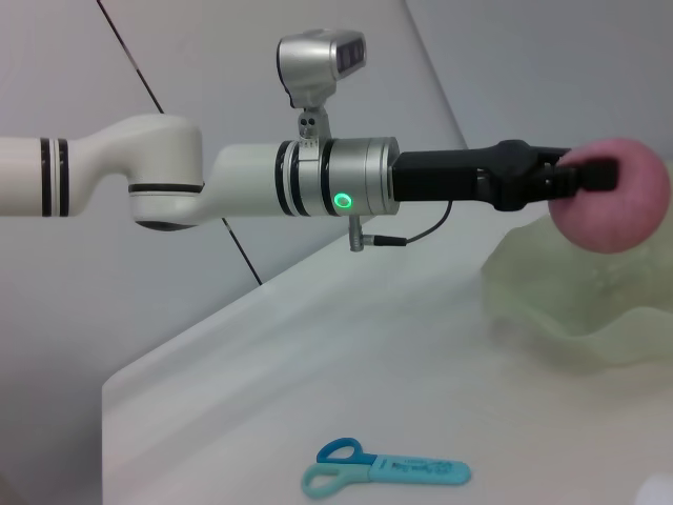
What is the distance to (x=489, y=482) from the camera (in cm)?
37.1

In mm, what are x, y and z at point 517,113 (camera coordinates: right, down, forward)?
(214, -173, 786)

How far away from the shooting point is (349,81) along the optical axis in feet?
2.859

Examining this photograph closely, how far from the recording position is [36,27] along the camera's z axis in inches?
29.08

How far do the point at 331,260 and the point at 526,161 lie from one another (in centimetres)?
46.0

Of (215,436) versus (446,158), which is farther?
(215,436)

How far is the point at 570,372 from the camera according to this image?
424mm

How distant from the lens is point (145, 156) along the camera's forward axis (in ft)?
1.469

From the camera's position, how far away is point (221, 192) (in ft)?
1.479

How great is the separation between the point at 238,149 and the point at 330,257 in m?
0.403

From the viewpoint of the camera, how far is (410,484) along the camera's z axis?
39.8 centimetres

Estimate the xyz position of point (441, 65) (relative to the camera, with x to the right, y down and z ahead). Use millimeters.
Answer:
(133, -258, 874)

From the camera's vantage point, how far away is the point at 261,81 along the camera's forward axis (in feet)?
2.746

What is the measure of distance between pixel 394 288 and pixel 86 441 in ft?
1.522

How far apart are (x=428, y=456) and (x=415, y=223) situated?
0.439 metres

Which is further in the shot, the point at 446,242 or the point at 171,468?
the point at 446,242

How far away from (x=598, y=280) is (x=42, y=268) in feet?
2.053

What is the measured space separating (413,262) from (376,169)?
0.979 ft

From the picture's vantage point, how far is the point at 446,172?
413 mm

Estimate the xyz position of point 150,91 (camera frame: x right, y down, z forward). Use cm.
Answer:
(-23.9, -20.3, 79.5)

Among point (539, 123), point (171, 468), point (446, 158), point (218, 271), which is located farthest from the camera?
point (218, 271)

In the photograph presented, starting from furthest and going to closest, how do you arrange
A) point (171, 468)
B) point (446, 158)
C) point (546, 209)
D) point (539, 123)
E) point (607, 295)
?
point (539, 123), point (546, 209), point (171, 468), point (607, 295), point (446, 158)

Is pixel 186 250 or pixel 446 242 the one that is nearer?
pixel 446 242
